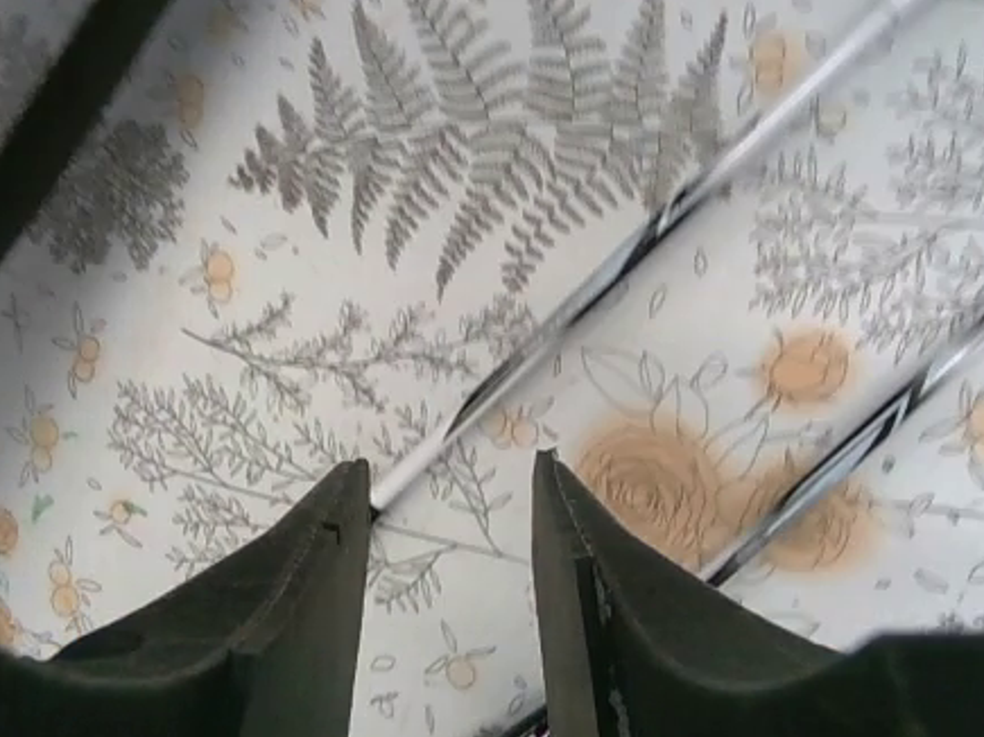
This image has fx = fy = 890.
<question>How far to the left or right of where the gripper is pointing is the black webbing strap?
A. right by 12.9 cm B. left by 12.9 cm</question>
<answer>B.</answer>
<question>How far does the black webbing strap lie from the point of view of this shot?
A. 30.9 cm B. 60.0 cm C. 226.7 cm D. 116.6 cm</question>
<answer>A.</answer>
